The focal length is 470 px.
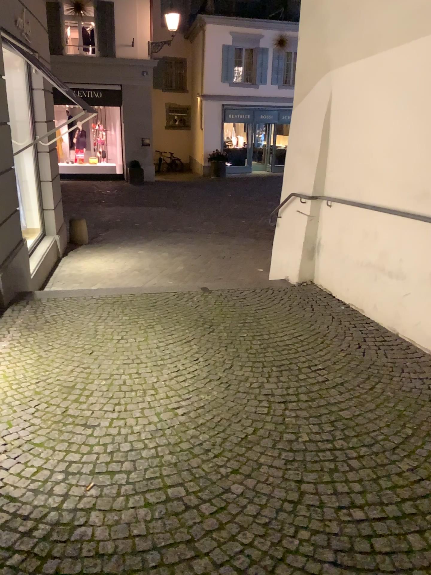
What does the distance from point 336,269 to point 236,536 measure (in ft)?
9.83

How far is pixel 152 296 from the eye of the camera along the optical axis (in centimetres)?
432

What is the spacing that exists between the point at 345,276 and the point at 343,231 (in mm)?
390

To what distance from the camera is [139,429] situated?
2.24m

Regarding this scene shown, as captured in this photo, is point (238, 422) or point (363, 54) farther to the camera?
point (363, 54)

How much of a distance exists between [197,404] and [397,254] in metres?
1.82

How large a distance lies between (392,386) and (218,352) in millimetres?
1098

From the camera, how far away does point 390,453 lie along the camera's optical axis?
6.85 ft

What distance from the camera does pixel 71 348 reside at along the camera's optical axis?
315 centimetres

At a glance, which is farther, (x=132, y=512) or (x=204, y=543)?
(x=132, y=512)

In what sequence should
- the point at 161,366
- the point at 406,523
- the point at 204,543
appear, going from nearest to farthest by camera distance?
the point at 204,543 < the point at 406,523 < the point at 161,366

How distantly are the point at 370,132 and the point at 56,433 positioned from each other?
302 centimetres

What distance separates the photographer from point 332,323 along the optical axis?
12.0 ft

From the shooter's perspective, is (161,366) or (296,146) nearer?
(161,366)

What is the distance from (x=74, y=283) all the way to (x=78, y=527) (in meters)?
3.21

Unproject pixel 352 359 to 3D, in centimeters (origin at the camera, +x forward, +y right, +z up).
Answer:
(304, 88, -50)

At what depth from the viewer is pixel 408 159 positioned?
317 cm

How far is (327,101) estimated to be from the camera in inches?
170

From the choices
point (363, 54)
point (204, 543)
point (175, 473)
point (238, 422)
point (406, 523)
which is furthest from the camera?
point (363, 54)

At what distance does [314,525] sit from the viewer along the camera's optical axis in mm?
1681

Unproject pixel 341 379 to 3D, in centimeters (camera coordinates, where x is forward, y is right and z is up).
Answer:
(278, 74, -58)

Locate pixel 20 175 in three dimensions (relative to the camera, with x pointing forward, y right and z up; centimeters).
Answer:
(464, -190, 104)

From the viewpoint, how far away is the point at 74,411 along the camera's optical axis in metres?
2.36
